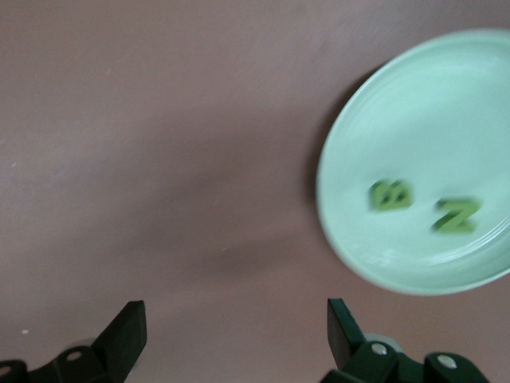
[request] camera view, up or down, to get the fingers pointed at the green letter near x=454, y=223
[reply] up
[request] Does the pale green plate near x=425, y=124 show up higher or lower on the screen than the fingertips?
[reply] Higher
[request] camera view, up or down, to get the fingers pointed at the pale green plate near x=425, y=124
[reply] up
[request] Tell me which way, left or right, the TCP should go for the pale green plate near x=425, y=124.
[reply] right
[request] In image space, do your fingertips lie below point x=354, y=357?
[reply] No
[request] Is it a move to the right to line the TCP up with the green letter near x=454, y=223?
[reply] Yes
